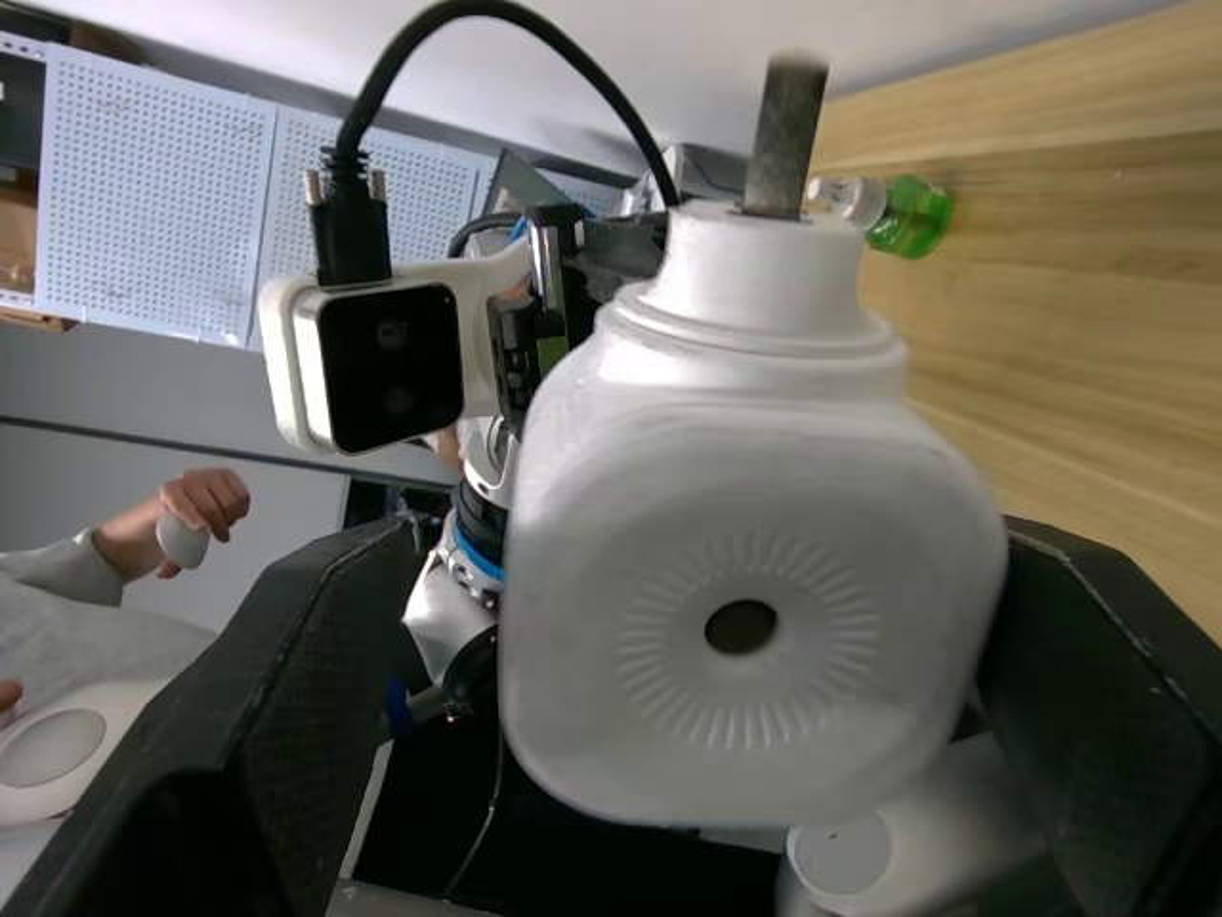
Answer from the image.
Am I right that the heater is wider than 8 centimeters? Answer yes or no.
No
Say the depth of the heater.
8.1 centimeters
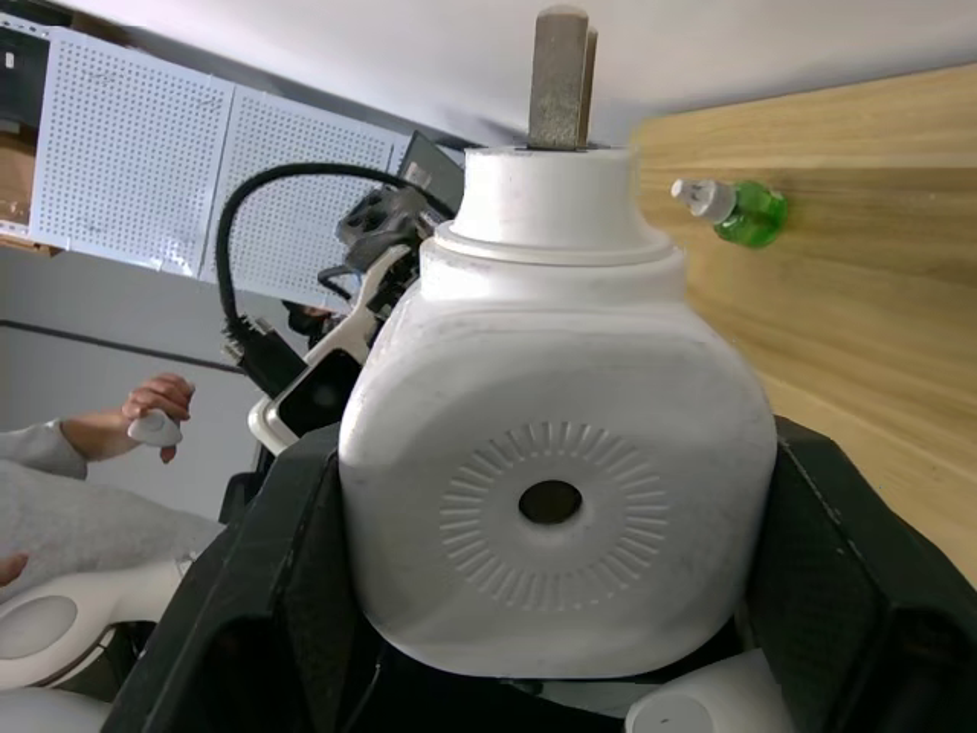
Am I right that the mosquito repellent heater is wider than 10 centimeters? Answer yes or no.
No
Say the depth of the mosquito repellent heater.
7.9 centimeters
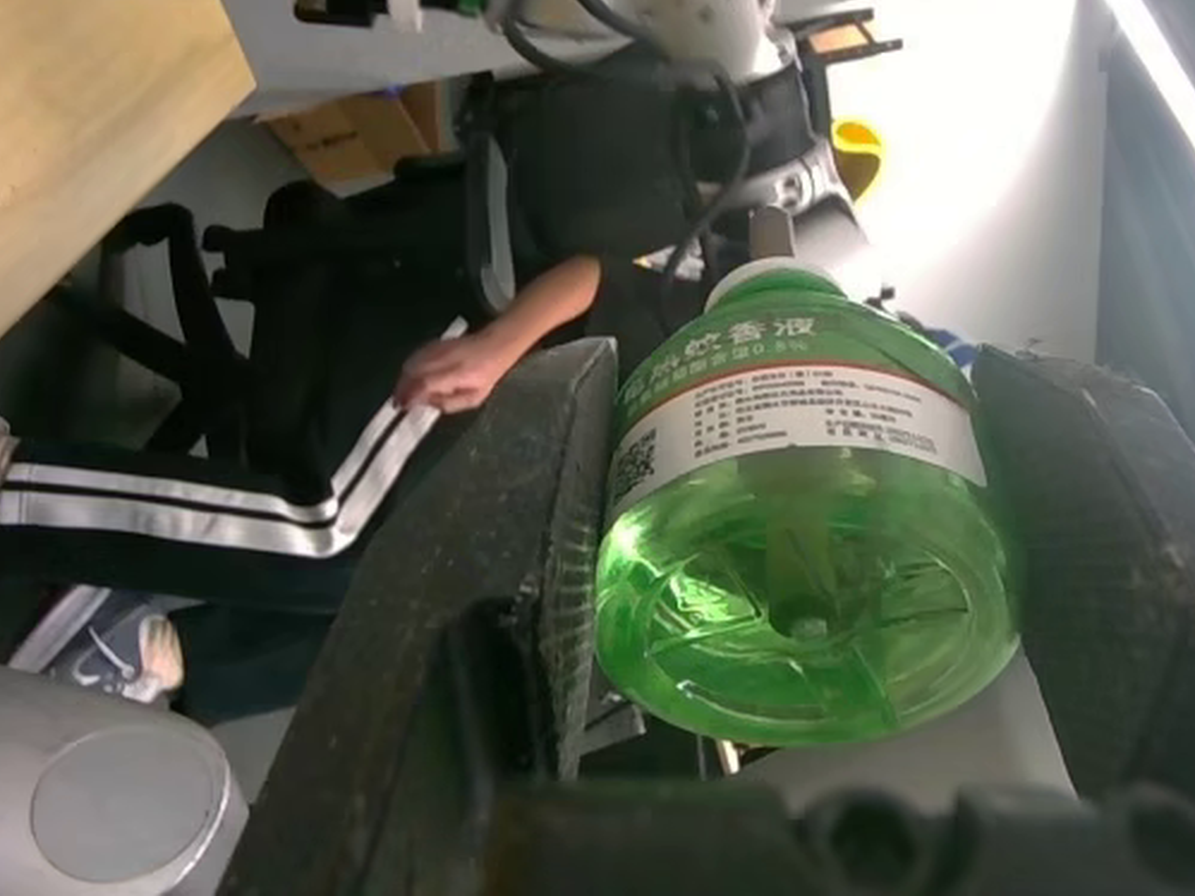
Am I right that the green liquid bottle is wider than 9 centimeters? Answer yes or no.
No
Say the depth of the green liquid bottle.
8.4 centimeters
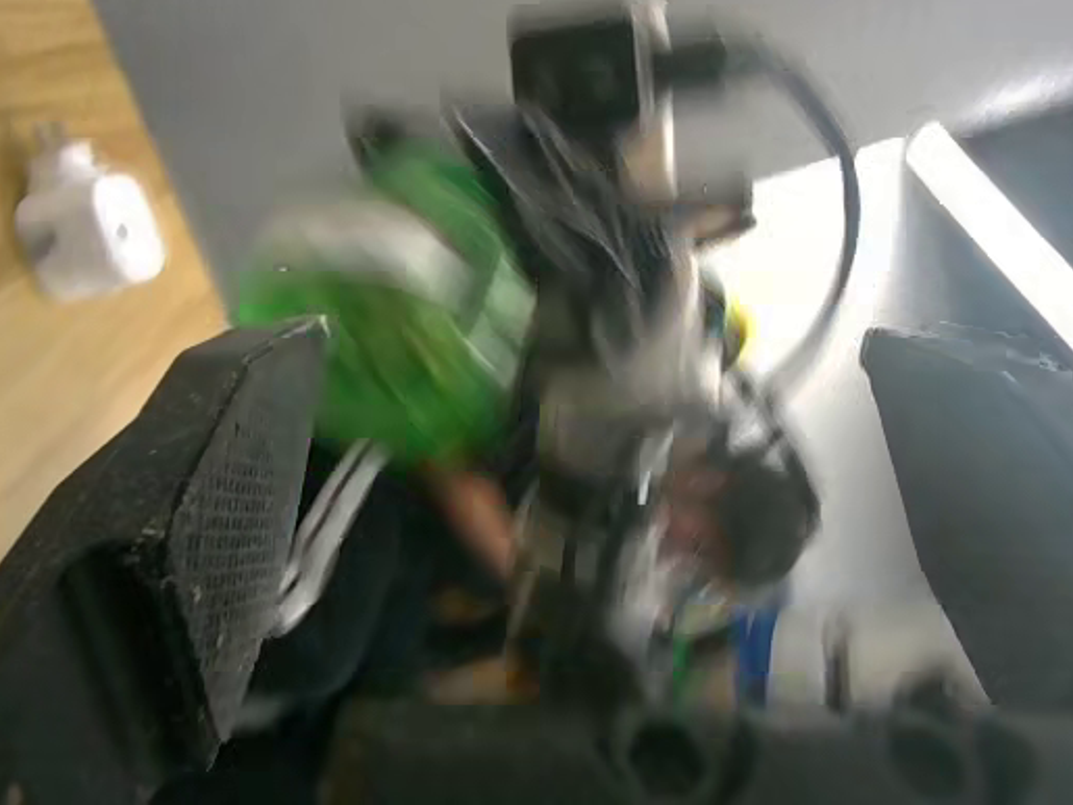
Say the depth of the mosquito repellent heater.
37.3 centimeters
